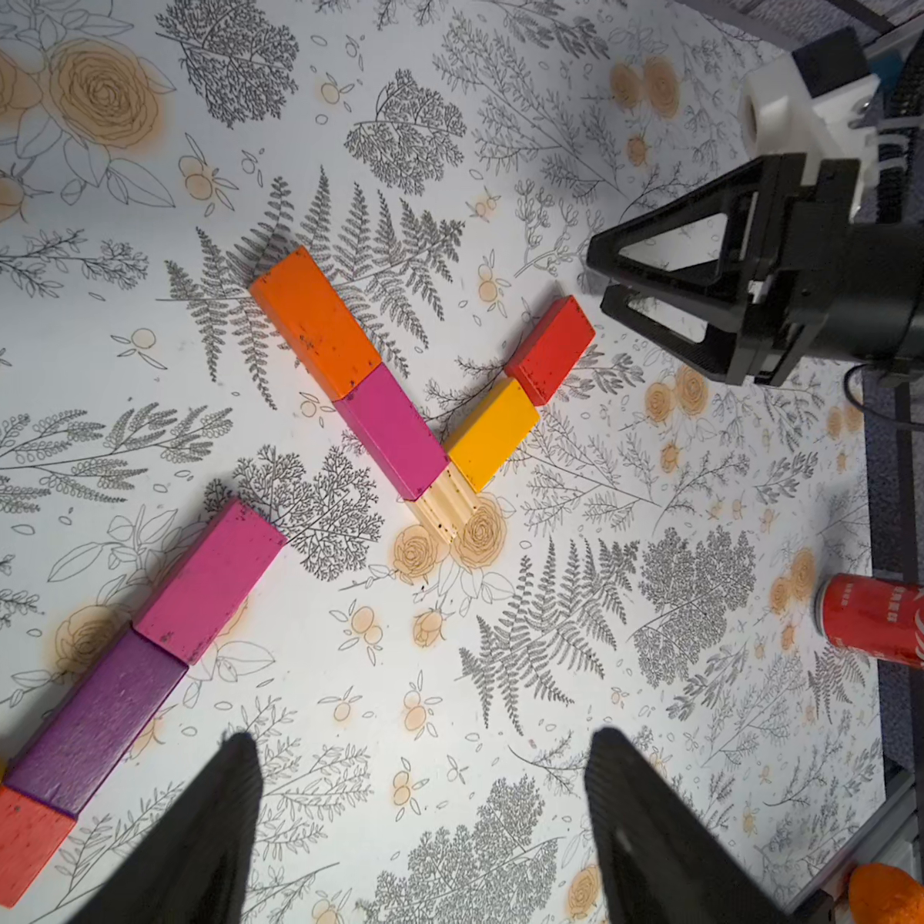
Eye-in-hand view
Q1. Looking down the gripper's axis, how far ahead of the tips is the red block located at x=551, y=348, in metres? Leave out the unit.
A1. 0.239

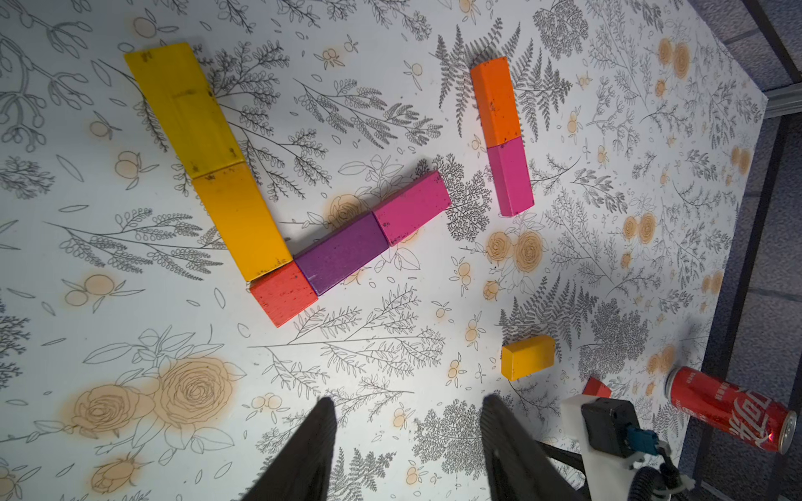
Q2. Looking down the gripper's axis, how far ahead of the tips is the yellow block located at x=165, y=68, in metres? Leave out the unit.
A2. 0.103

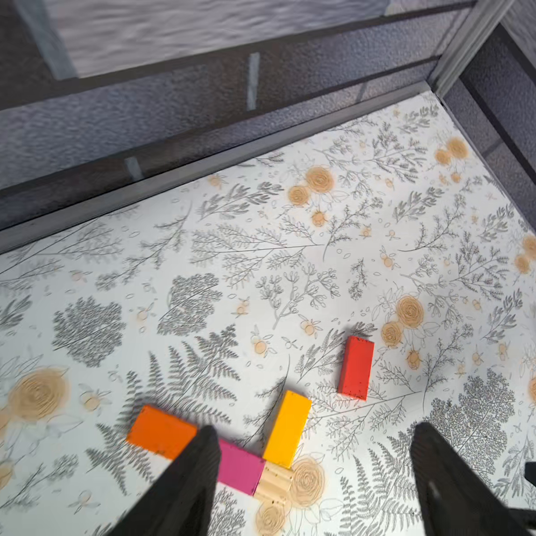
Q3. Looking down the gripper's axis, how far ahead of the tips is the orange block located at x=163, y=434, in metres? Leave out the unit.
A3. 0.112

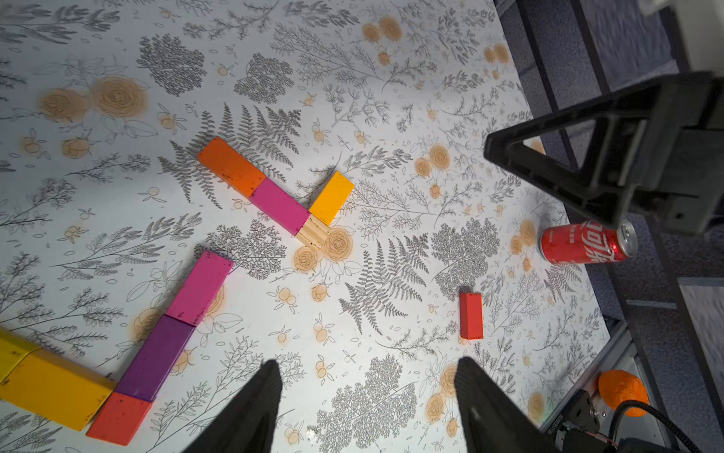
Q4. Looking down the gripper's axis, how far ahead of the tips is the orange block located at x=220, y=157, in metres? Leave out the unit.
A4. 0.198

